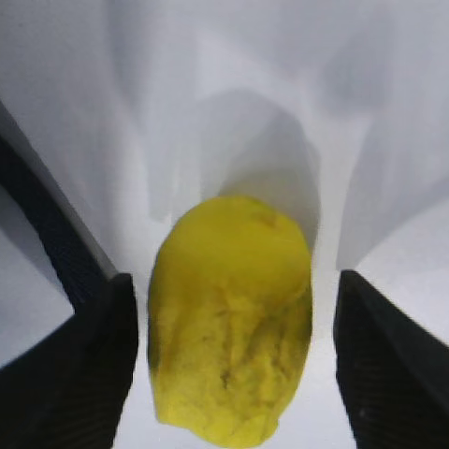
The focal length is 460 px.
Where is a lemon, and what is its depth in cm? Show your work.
Pixel: (229, 306)
Edge pixels: (150, 320), (311, 323)
Apparent size = sqrt((311 - 150)**2 + (323 - 320)**2) = 161 px
Actual size ~ 3.9 cm
Depth = focal length * actual size / apparent size = 460 * 3.9 / 161 = 11.1 cm
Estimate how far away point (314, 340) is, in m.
0.151
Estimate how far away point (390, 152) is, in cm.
12.1
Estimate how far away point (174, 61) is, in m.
0.127
